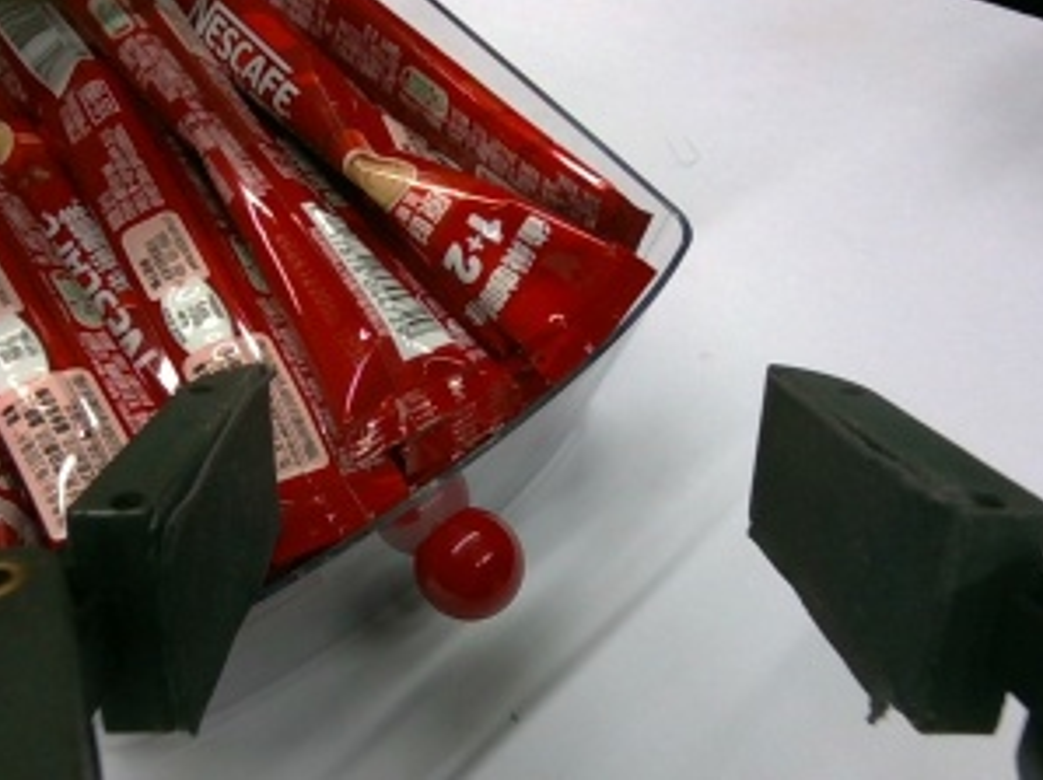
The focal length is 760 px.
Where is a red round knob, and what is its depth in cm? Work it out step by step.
Position in the image: (467, 557)
Edges: (434, 605), (510, 528)
Span in the image = sqrt((510 - 434)^2 + (605 - 528)^2) = 108 px
Physical span: about 1.8 cm
Distance from the camera = focal length * physical span / span in the image = 760 * 1.8 / 108 = 12.7 cm
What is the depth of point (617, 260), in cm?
12.3
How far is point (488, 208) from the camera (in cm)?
13.1
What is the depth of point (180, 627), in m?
0.07
